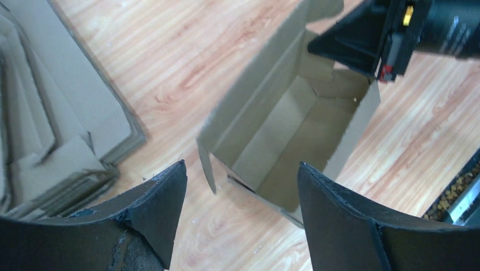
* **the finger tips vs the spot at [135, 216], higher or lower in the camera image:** higher
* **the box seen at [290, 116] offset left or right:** 6.6 centimetres right
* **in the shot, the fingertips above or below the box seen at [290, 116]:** below
